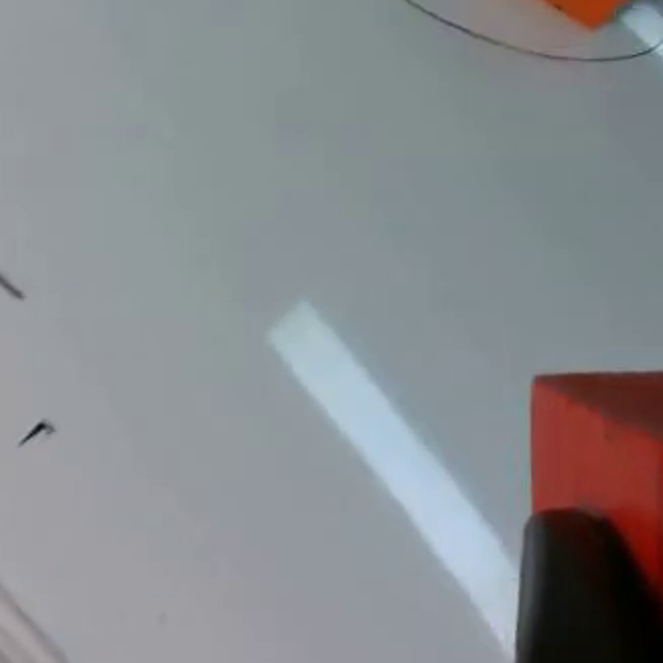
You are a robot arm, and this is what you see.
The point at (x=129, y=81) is 0.0 cm above the tabletop.
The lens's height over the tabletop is 35.0 cm.
